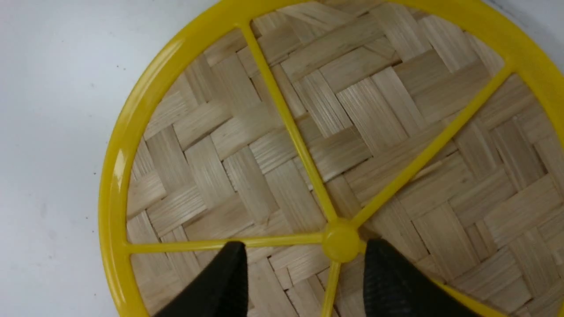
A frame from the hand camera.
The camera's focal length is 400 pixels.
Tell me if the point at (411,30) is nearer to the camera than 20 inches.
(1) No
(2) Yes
(2)
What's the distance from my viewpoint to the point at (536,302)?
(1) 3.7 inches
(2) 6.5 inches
(2)
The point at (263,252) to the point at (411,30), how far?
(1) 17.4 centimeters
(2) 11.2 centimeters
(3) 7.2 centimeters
(2)
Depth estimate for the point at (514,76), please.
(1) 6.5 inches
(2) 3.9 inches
(1)
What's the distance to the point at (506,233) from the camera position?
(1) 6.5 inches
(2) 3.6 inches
(1)
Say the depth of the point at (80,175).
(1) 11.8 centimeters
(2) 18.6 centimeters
(2)
